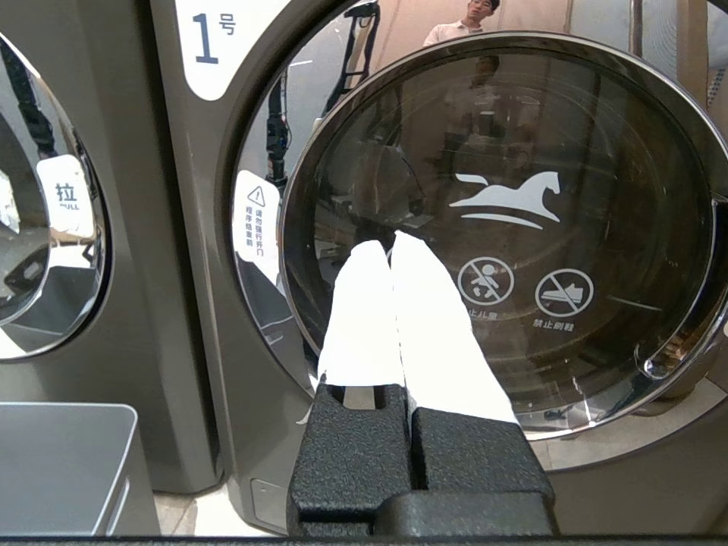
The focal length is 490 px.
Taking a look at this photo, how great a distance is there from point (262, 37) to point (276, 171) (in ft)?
0.38

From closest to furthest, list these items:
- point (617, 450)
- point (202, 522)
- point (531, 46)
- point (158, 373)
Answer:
point (531, 46) < point (617, 450) < point (158, 373) < point (202, 522)

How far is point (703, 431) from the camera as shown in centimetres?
54.3

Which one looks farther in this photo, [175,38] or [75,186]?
[75,186]

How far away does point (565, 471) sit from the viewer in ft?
1.90

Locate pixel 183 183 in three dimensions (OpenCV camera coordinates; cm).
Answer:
(-19.3, -9.6, 52.2)

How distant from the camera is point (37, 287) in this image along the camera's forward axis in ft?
2.09

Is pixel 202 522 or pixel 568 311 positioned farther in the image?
pixel 202 522

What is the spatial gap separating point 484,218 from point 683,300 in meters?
0.20

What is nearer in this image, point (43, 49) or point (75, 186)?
point (43, 49)

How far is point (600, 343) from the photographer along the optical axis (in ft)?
1.63

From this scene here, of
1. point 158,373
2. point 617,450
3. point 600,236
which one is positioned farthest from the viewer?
point 158,373

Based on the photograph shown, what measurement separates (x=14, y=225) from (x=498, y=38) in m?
0.60

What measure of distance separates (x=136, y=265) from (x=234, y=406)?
0.23 metres

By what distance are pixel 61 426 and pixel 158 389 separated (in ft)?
0.44

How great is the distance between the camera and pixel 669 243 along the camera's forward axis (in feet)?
1.45

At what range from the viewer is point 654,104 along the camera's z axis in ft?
1.27

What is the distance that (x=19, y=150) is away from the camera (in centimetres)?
54.3

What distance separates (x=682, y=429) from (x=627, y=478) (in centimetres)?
9.4

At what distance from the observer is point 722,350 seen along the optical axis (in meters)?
0.48

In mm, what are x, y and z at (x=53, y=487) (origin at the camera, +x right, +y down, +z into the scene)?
(-479, 330, 738)

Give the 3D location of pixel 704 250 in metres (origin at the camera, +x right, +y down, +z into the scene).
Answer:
(0.299, -0.020, 0.441)

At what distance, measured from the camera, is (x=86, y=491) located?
74.8cm
